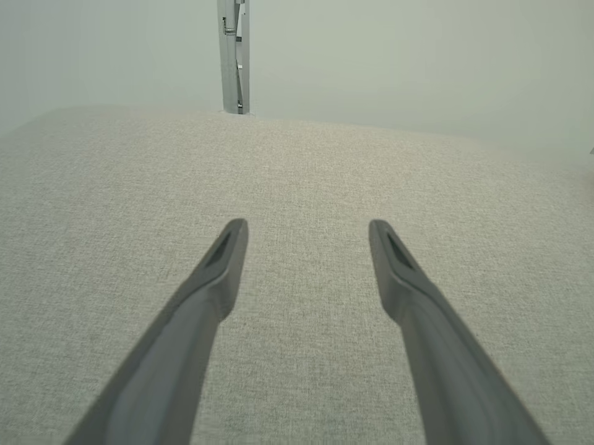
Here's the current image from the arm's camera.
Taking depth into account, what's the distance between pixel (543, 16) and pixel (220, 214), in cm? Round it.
The real-world distance between pixel (543, 16) and pixel (220, 214) is approximately 76 centimetres.
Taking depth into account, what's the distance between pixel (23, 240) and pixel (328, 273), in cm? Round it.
The real-world distance between pixel (23, 240) and pixel (328, 273) is approximately 24 centimetres.
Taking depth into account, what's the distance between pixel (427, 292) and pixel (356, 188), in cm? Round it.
The real-world distance between pixel (427, 292) and pixel (356, 188) is approximately 23 centimetres.
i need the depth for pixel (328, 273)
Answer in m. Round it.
Pixel (328, 273) is at a depth of 0.23 metres.
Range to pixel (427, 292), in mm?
From the lens, pixel (427, 292) is about 80 millimetres away.
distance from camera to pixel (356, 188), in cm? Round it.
Relative to the camera, pixel (356, 188) sits at a depth of 30 centimetres.
